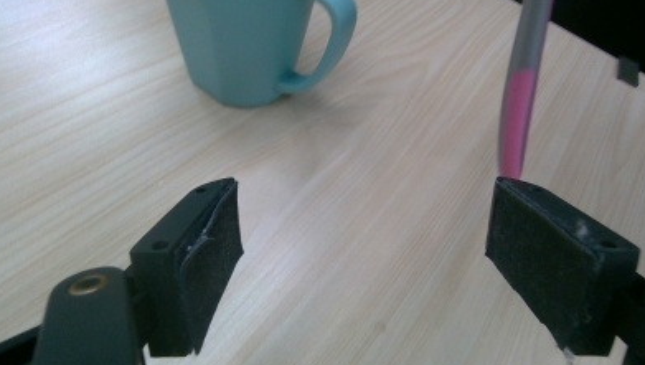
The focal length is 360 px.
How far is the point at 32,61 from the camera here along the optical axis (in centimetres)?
22.5

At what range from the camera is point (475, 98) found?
0.950ft

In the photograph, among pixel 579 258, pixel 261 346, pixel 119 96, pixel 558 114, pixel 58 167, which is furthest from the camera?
pixel 558 114

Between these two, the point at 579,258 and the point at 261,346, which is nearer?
the point at 579,258

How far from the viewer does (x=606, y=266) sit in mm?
63

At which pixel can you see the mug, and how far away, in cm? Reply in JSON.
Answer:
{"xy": [244, 37], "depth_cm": 18.2}

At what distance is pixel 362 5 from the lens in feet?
1.079

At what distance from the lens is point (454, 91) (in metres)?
0.289

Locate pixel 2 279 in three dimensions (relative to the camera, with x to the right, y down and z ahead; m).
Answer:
(-0.140, 0.043, 0.158)

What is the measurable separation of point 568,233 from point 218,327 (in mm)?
145

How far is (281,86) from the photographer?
0.224 metres

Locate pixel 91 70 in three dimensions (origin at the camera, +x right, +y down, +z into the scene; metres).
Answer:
(-0.149, -0.072, 0.230)

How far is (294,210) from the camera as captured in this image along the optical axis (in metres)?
0.202

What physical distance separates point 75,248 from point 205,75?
116 mm

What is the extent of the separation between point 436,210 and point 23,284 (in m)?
0.213

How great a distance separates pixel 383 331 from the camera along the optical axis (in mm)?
176

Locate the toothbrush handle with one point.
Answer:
(520, 101)

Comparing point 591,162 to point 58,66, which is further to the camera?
point 591,162

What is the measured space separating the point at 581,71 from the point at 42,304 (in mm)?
455
